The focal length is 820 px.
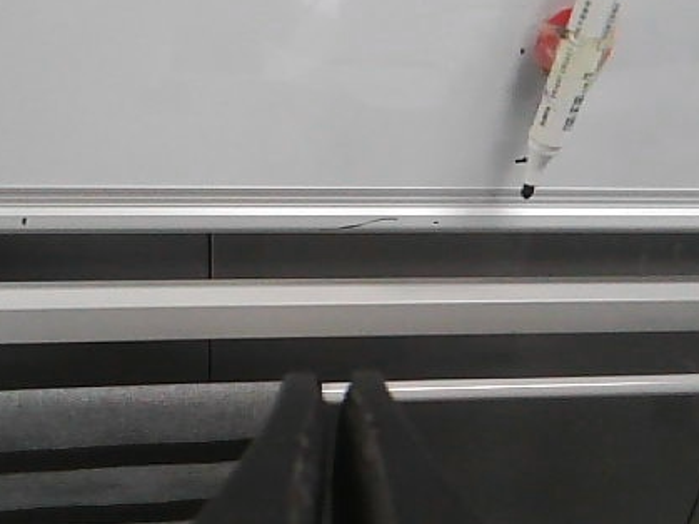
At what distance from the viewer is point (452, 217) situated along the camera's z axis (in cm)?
34.3

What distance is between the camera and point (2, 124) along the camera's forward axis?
0.297 metres

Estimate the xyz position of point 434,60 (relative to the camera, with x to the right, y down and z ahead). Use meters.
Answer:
(0.032, -0.076, 0.308)

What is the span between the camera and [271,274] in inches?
14.25

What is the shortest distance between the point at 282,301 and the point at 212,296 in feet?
0.098

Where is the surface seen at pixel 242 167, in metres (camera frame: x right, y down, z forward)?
(-0.042, -0.037, 0.321)

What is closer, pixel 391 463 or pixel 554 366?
pixel 391 463

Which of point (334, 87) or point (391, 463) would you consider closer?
point (391, 463)

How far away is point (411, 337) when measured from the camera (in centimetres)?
38.6

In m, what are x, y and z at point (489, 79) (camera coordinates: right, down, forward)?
(0.054, -0.071, 0.316)

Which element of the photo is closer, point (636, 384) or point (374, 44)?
point (374, 44)

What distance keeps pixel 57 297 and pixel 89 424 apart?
6.7 cm

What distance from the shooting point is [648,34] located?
0.315 meters

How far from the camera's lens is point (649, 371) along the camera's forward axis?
42.5 cm

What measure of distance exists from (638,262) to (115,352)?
0.241 meters

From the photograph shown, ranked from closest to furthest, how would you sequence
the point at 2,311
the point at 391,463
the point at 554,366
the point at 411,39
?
the point at 391,463, the point at 411,39, the point at 2,311, the point at 554,366

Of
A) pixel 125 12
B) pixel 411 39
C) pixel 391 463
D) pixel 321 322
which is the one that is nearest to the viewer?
pixel 391 463

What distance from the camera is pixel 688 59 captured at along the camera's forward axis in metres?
0.323

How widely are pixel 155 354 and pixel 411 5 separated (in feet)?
0.615

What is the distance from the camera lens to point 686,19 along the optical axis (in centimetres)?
31.4

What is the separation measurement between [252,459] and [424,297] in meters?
0.282

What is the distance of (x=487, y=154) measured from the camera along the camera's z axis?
1.097 ft

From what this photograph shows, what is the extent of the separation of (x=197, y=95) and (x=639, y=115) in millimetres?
178
